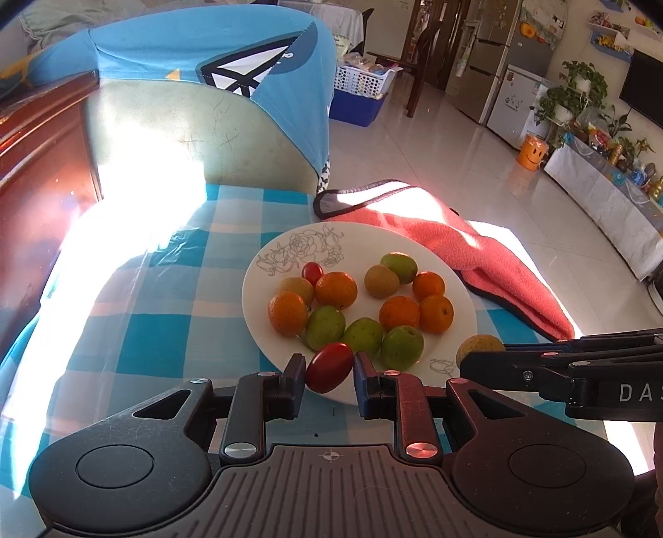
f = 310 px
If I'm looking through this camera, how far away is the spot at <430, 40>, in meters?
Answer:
Around 1.695 m
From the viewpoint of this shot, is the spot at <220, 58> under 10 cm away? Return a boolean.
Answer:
False
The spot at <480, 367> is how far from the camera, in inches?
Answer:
Around 5.3 in
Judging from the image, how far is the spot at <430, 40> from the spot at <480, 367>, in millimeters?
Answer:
Around 2536 mm
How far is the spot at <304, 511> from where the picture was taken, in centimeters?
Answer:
Around 4.2 cm
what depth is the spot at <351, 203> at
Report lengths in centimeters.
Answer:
Around 37.1 cm
